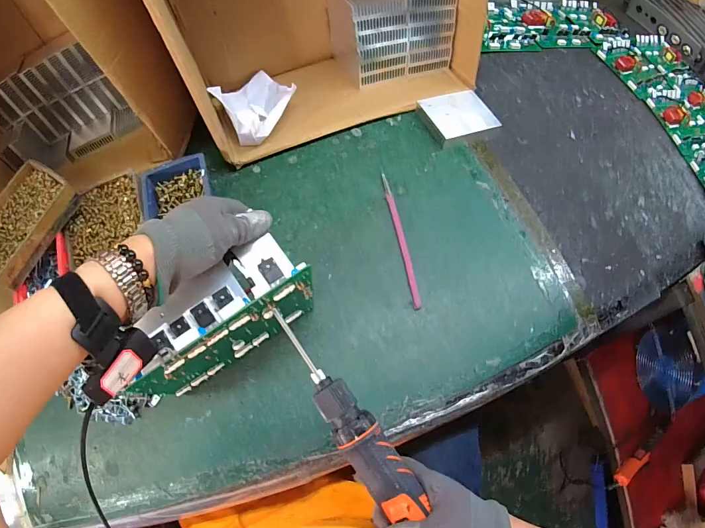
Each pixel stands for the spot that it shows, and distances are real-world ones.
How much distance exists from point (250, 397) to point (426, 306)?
23.2 centimetres

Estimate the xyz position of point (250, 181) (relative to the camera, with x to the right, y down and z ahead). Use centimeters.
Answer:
(-14.1, -11.8, 55.4)

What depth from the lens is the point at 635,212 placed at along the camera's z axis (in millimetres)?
548

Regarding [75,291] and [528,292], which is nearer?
[75,291]

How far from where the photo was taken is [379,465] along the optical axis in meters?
0.304

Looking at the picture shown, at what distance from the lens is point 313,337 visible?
47.0cm

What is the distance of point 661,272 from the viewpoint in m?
0.510

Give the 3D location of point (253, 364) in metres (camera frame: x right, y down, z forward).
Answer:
(-0.113, 0.116, 0.452)

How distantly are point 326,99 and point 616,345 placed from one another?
0.869 metres

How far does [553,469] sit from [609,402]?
14.64 inches

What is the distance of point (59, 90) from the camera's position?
19.19 inches

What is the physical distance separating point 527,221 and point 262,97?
437 mm

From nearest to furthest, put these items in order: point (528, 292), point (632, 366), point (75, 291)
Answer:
1. point (75, 291)
2. point (528, 292)
3. point (632, 366)

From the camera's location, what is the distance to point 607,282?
49.8 cm

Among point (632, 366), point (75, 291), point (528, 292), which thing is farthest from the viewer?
point (632, 366)

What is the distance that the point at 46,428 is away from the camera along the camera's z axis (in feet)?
1.320

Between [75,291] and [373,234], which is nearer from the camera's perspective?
[75,291]

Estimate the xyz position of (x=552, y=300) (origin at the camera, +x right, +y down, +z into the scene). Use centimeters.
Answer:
(26.1, 4.1, 48.1)

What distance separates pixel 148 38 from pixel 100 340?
0.383m

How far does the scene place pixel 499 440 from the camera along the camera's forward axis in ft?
3.604

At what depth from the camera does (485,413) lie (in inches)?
44.34

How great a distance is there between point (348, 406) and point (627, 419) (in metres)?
0.876

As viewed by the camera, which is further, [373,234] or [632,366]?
[632,366]
